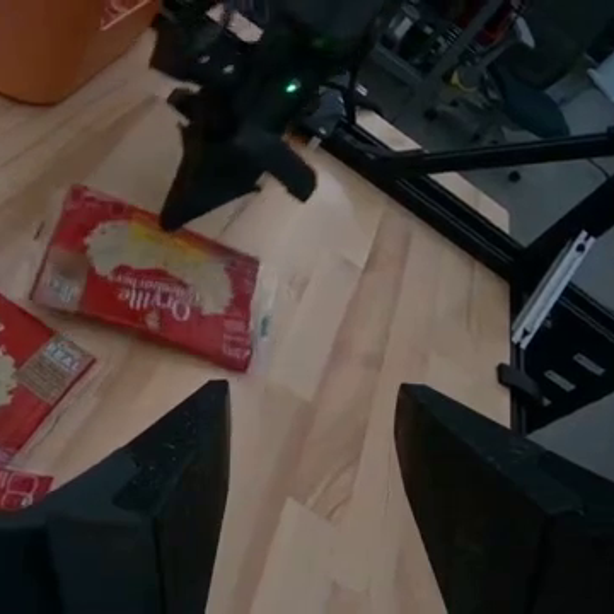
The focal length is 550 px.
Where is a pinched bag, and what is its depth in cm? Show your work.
Pixel: (150, 275)
Edge pixels: (48, 240), (253, 311)
Apparent size = sqrt((253 - 48)^2 + (311 - 240)^2) = 217 px
True size: about 16.0 cm
Depth = focal length * true size / apparent size = 550 * 16.0 / 217 = 40.6 cm
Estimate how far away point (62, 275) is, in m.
0.370
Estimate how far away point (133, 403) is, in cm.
35.6
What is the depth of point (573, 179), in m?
3.934
